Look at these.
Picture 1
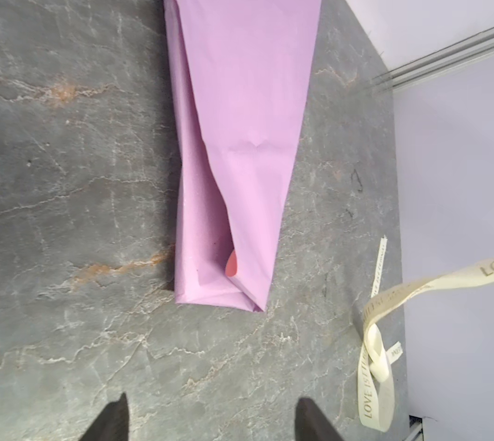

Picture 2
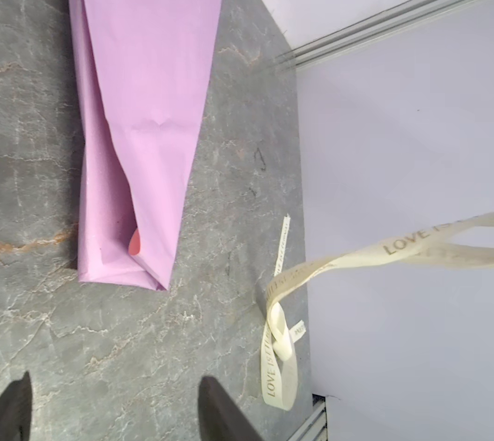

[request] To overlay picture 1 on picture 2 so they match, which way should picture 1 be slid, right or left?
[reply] left
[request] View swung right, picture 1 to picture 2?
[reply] yes
